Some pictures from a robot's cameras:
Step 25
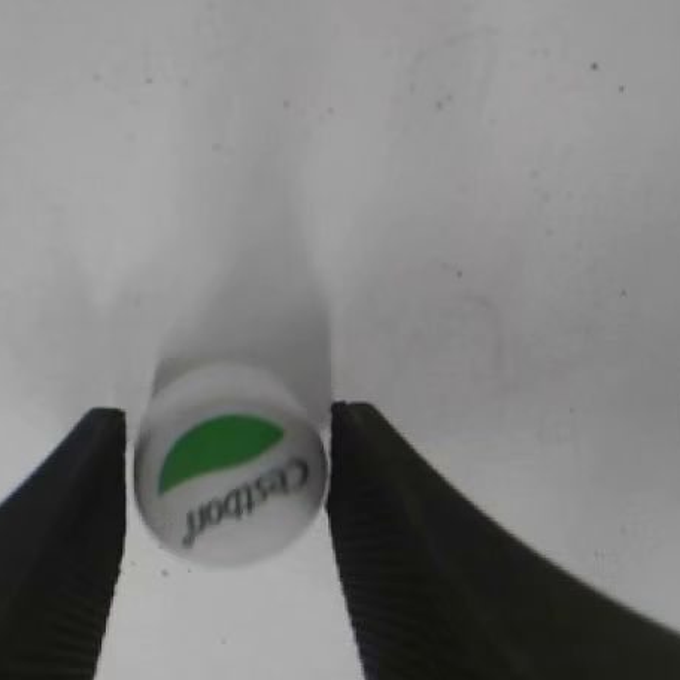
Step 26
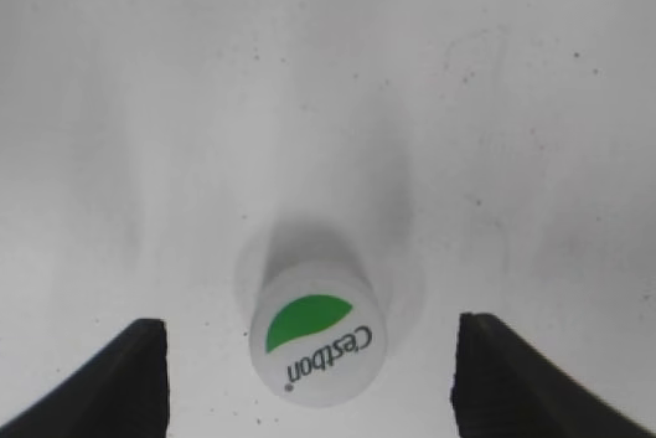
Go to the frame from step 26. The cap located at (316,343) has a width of 2.9 cm.
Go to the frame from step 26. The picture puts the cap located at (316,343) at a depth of 13.0 cm.
